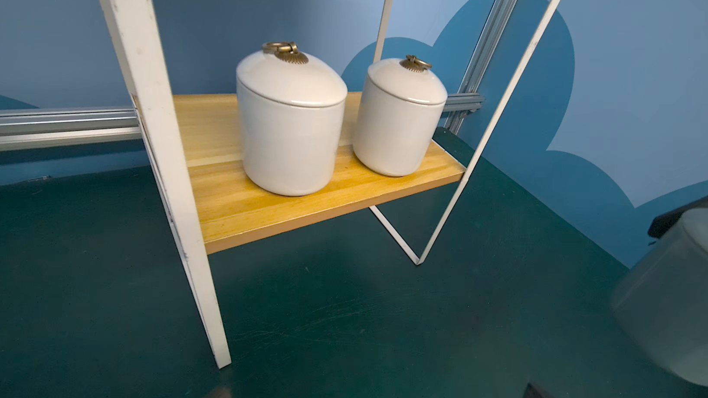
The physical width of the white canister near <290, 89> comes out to 2.7 inches.
